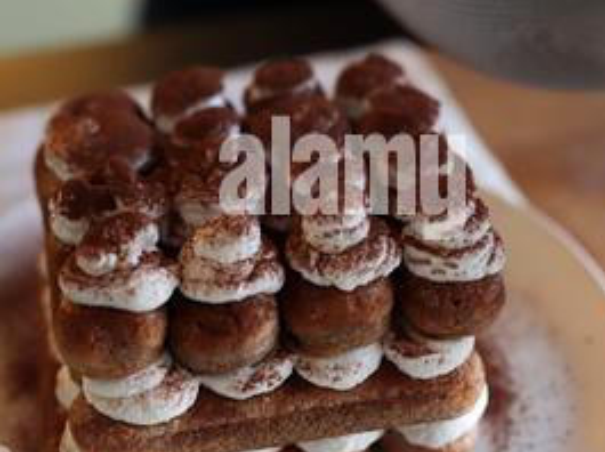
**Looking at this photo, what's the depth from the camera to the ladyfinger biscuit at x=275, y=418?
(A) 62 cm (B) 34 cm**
(A) 62 cm

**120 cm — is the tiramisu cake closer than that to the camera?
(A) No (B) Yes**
(B) Yes

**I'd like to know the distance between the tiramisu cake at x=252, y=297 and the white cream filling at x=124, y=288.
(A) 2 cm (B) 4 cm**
(B) 4 cm

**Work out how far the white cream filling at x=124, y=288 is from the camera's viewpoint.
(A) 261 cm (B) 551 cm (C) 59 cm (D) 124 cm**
(C) 59 cm

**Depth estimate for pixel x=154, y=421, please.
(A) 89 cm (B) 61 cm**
(B) 61 cm

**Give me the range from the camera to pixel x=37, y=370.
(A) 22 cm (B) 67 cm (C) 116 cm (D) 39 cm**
(B) 67 cm

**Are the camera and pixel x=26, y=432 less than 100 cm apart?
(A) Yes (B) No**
(A) Yes

